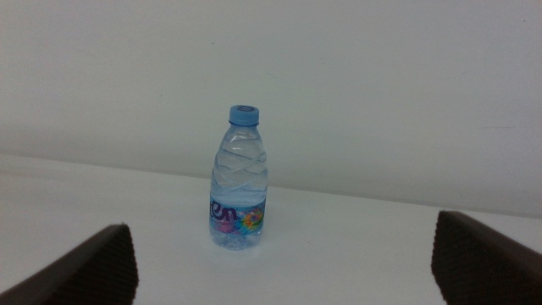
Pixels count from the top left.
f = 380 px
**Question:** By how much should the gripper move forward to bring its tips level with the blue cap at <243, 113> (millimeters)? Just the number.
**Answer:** 284

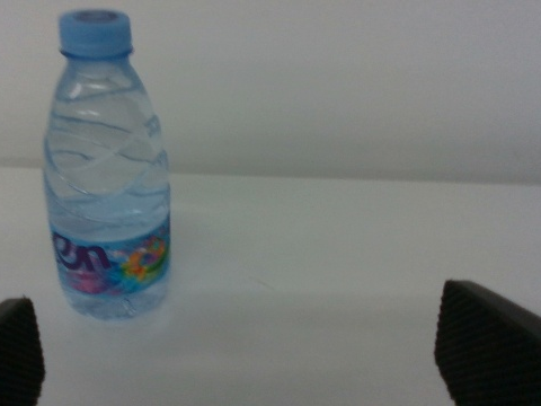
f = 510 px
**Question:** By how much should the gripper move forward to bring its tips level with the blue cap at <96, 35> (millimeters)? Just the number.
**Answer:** 128

